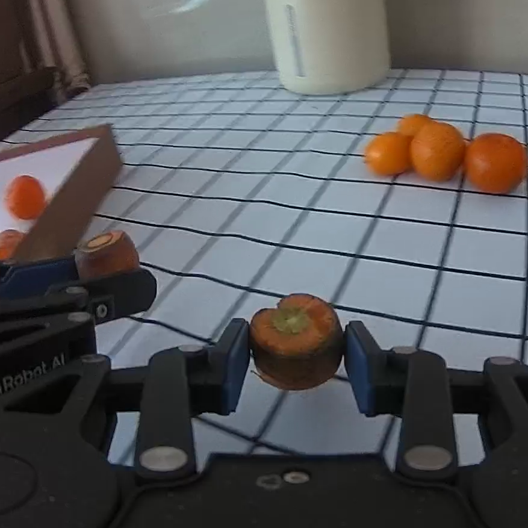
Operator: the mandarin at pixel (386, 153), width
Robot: Around 3.2 centimetres.
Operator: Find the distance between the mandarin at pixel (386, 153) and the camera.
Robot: Around 30.2 centimetres.
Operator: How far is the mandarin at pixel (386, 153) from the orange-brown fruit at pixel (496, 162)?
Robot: Around 7.7 centimetres.
